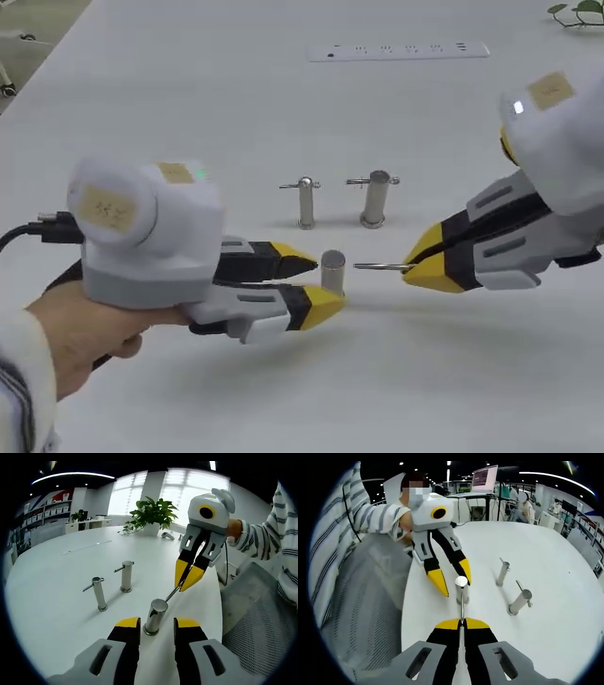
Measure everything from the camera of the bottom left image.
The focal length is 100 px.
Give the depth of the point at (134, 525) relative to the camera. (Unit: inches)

It's roughly 26.7 inches from the lens.

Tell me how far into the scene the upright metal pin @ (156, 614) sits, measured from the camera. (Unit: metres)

Roughly 0.104 metres from the viewpoint.

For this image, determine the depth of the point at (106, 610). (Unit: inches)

That's 6.0 inches.

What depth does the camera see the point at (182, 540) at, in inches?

6.7 inches or so.

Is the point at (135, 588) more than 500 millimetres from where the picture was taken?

no

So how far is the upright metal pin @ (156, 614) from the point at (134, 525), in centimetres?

Straight line: 73.5 centimetres.

